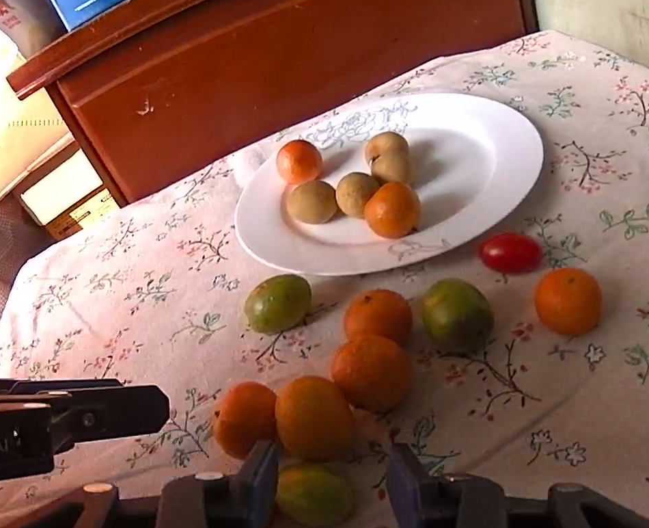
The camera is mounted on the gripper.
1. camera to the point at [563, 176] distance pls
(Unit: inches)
11 inches.
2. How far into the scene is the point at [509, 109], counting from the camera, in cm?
33 centimeters.
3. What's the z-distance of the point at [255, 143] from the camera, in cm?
45 centimeters.
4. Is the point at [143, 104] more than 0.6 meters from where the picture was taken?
No.
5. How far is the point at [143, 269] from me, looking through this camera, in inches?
14 inches.
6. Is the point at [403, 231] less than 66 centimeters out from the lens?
Yes.
